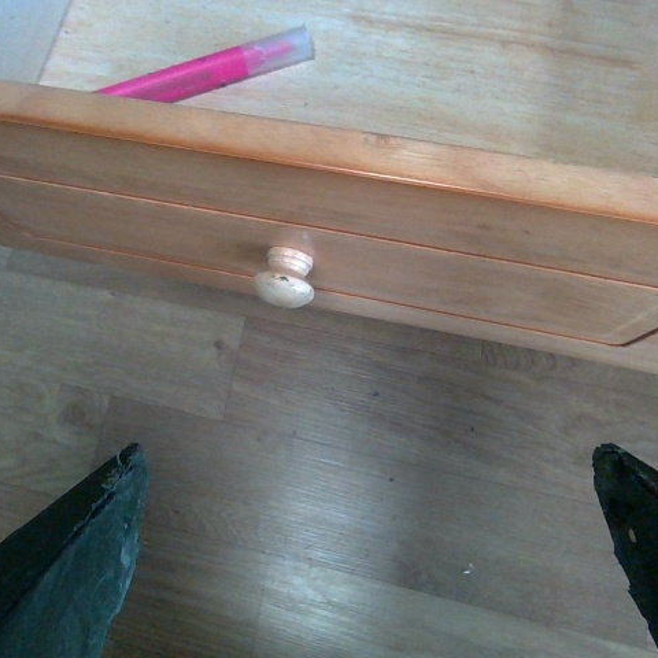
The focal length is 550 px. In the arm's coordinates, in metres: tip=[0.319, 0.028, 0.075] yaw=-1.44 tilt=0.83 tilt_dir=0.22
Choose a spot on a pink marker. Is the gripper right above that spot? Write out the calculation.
Pink marker: at (211, 70)
Spot straight below the gripper: (365, 498)
Gap right in the image ≈ -0.074 m
Gap up in the image ≈ 0.200 m
Image right, in the arm's axes = (cos(yaw), sin(yaw)) = (cos(-1.44), sin(-1.44)) = (0.130, -0.991)
Image up, in the arm's axes = (-sin(yaw), cos(yaw)) = (0.991, 0.130)
Move = gap right × image right + gap up × image up = -0.074 × (0.130, -0.991) + 0.200 × (0.991, 0.130) = (0.189, 0.099) m
Target = tip + move = (0.319, 0.028) + (0.189, 0.099) = (0.508, 0.127) m
Length of the move = √(0.189² + 0.099²) = 0.213 m
Lined up (within 0.02 m)? 0.213 ≥ 0.02, so no
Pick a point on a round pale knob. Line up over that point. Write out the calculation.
Round pale knob: at (284, 278)
Spot straight below the gripper: (365, 498)
Gap right in the image ≈ -0.028 m
Gap up in the image ≈ 0.072 m
Image right, in the arm's axes = (cos(yaw), sin(yaw)) = (cos(-1.44), sin(-1.44)) = (0.130, -0.991)
Image up, in the arm's axes = (-sin(yaw), cos(yaw)) = (0.991, 0.130)
Move = gap right × image right + gap up × image up = -0.028 × (0.130, -0.991) + 0.072 × (0.991, 0.130) = (0.068, 0.037) m
Target = tip + move = (0.319, 0.028) + (0.068, 0.037) = (0.387, 0.065) m
Length of the move = √(0.068² + 0.037²) = 0.077 m
Lined up to begin with (within 0.02 m)? 0.077 ≥ 0.02, so no
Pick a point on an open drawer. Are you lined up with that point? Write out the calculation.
Open drawer: at (328, 206)
Spot straight below the gripper: (365, 498)
Gap right in the image ≈ -0.009 m
Gap up in the image ≈ 0.079 m
Image right, in the arm's axes = (cos(yaw), sin(yaw)) = (cos(-1.44), sin(-1.44)) = (0.130, -0.991)
Image up, in the arm's axes = (-sin(yaw), cos(yaw)) = (0.991, 0.130)
Move = gap right × image right + gap up × image up = -0.009 × (0.130, -0.991) + 0.079 × (0.991, 0.130) = (0.077, 0.019) m
Target = tip + move = (0.319, 0.028) + (0.077, 0.019) = (0.396, 0.047) m
Length of the move = √(0.077² + 0.019²) = 0.079 m
Lined up (within 0.02 m)? 0.079 ≥ 0.02, so no
